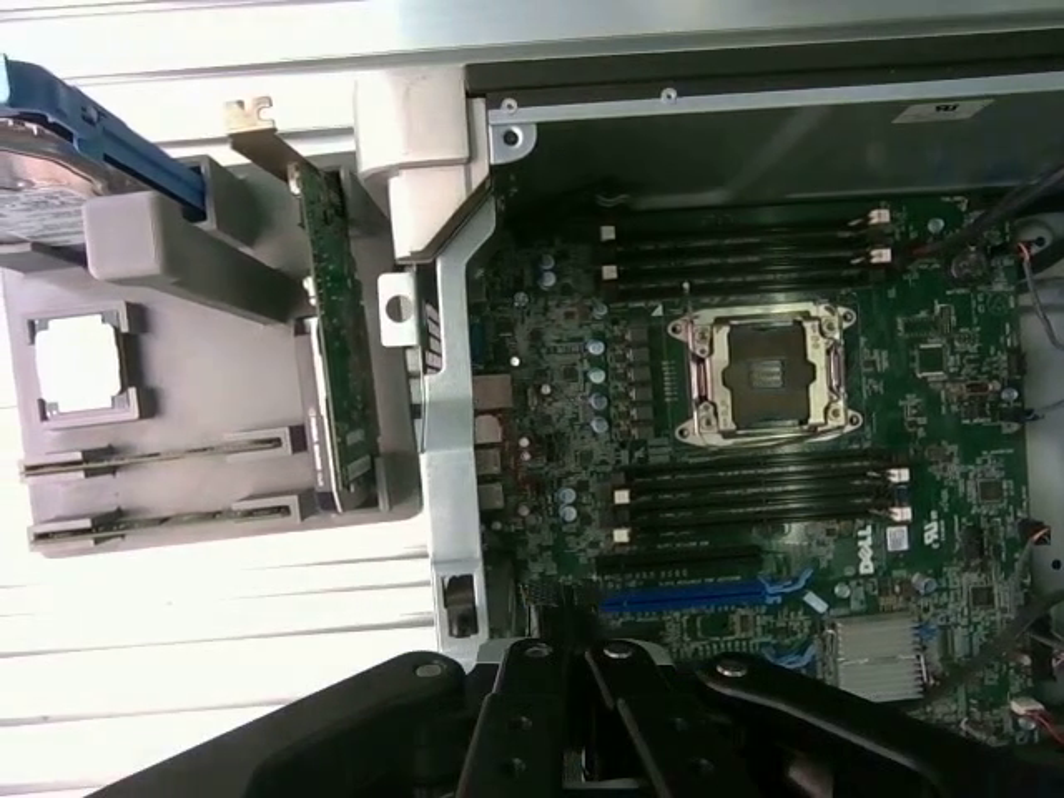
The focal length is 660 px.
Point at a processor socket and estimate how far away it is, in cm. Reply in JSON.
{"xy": [765, 374], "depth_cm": 35.2}
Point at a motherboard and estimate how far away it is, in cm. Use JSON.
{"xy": [981, 482], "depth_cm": 35.7}
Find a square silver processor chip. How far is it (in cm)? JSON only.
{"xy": [82, 361], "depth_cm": 34.8}
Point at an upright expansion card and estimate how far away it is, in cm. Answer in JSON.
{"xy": [331, 348], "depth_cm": 29.4}
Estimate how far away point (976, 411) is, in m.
0.353
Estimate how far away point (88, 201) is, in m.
0.225
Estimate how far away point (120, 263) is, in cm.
22.5
